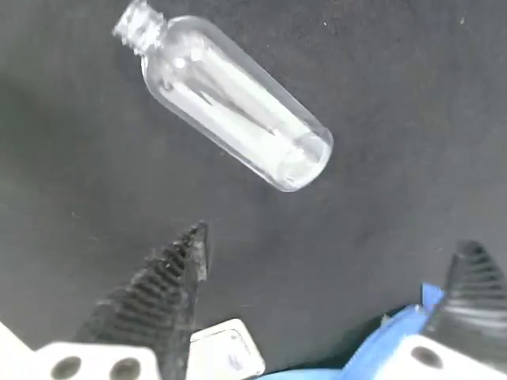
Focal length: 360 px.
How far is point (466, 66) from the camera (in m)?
0.23
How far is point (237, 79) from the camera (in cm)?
19.5
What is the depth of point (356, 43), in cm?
20.3
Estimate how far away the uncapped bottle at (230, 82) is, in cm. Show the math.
True size ≈ 4.9 cm
Edge pixels: (192, 126), (251, 59)
Size in pixels = sqrt((251 - 192)^2 + (126 - 59)^2) = 89 px
Depth = focal length * true size / size in pixels = 360 * 4.9 / 89 = 19.8 cm
